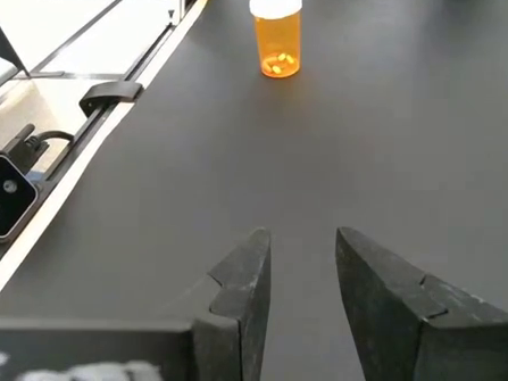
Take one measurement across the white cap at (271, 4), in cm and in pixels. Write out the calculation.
Real size ≈ 4.6 cm
Opposite edges: (249, 4), (301, 4)
Size in the image = 301 - 249 = 52 px
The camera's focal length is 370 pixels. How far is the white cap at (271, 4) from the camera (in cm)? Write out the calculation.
Depth = focal length · real size / size in the image = 370 · 4.6 / 52 = 32.7 cm
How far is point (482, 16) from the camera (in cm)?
39.4
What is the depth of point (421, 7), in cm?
42.3
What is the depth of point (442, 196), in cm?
24.0
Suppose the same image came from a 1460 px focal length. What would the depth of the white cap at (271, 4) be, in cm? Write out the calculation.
Depth = focal length · real size / size in the image = 1460 · 4.6 / 52 = 129.2 cm
